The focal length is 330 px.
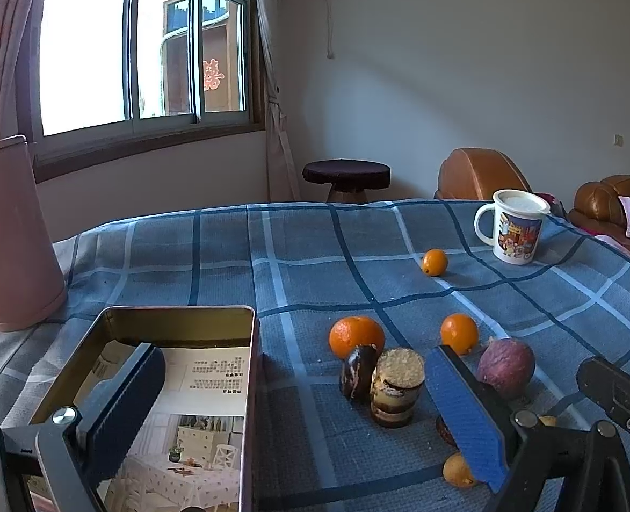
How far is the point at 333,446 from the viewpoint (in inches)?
7.71

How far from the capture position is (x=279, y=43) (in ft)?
7.135

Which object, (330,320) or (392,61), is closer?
(330,320)

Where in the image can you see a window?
[139,39]

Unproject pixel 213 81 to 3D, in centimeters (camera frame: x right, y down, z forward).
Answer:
(-66.2, -116.6, 191.3)

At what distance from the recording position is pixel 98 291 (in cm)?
35.9

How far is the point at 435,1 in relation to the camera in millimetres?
1842

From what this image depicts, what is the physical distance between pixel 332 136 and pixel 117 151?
181.4cm

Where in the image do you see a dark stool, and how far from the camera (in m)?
[346, 179], 2.152 m

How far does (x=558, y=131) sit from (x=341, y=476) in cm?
282.7

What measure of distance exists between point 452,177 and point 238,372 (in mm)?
1729

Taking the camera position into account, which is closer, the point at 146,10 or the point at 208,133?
the point at 146,10

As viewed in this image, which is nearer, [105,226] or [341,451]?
[341,451]

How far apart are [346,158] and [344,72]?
0.714 meters

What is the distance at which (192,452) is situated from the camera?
18.5 cm

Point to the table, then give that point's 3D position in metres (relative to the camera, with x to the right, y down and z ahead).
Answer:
(317, 249), at (0.003, -0.010, 0.462)

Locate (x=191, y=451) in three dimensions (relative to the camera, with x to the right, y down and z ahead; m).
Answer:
(-0.082, 0.134, 0.185)

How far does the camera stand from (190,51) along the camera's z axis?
61.66 inches

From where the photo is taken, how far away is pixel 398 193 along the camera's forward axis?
260.8 cm

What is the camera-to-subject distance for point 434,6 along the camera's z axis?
1.860 metres
